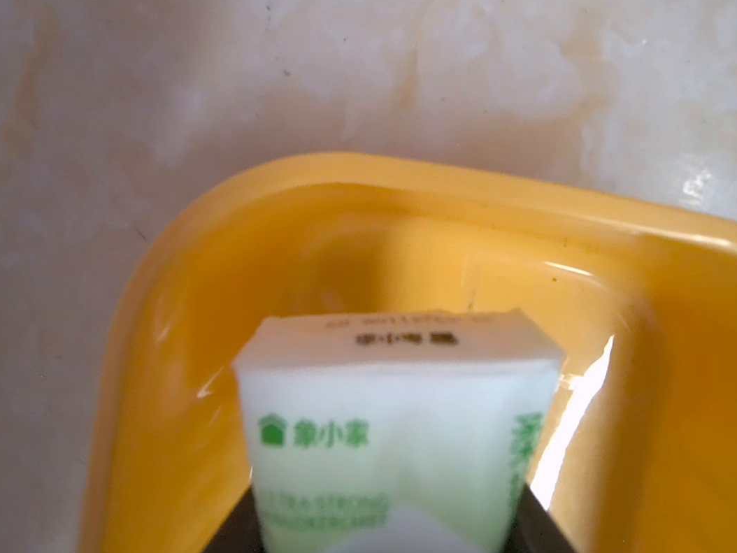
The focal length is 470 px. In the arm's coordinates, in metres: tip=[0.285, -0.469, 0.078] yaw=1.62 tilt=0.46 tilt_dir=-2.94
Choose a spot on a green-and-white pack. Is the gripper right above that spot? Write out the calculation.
Green-and-white pack: at (393, 410)
Spot straight below the gripper: (396, 388)
Error right in the image ≈ 0.003 m
Error up in the image ≈ 0.029 m (measured parallel to the ground, though from here the point appears below the landing spot)
Image right, in the arm's axes = (cos(yaw), sin(yaw)) = (cos(1.62), sin(1.62)) = (-0.049, 0.999)
Image up, in the arm's axes = (-sin(yaw), cos(yaw)) = (-0.999, -0.049)
Move = error right × image right + error up × image up = 0.003 × (-0.049, 0.999) + 0.029 × (-0.999, -0.049) = (-0.029, 0.002) m
Goal = tip + move = (0.285, -0.469) + (-0.029, 0.002) = (0.256, -0.467) m
Length of the move = √((-0.029)² + 0.002²) = 0.029 m
Lined up (within 0.02 m)? 0.029 ≥ 0.02, so no
